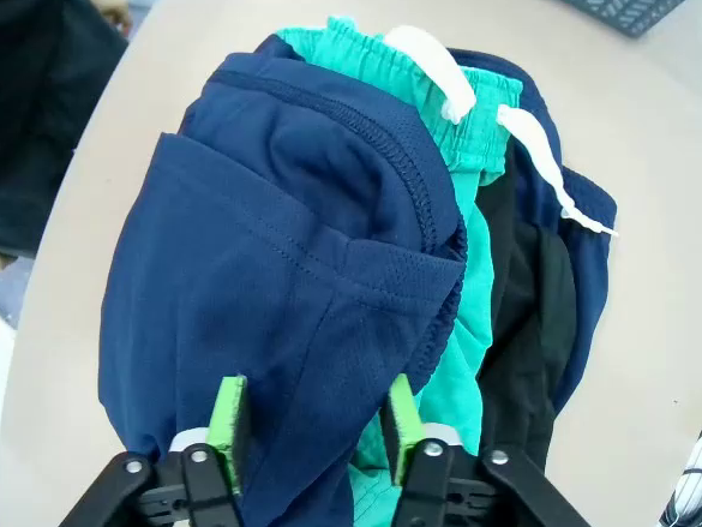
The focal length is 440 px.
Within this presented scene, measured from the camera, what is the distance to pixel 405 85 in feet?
0.557

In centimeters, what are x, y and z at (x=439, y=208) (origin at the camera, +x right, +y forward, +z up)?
(3.1, 14.8, 1.9)

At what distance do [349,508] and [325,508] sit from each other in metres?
0.011

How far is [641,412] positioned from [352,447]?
0.901 feet

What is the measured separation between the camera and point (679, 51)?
30.2 centimetres

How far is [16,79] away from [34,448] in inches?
13.75

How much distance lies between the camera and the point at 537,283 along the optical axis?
0.242 m

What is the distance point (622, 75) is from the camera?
0.300 m

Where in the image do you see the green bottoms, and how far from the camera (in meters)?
(460, 139), 0.182 meters

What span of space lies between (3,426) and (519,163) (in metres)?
0.475

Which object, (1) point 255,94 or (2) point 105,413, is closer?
(1) point 255,94

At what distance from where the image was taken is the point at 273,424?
0.139 m

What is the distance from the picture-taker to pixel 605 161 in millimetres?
295

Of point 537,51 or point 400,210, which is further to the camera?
point 537,51

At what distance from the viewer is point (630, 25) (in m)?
0.287

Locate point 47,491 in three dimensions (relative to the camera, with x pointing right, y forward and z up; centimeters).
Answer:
(-27.1, 28.1, -20.3)

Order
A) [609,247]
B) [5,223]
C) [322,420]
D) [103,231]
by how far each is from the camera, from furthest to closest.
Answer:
[5,223], [103,231], [609,247], [322,420]

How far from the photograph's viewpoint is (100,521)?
69mm
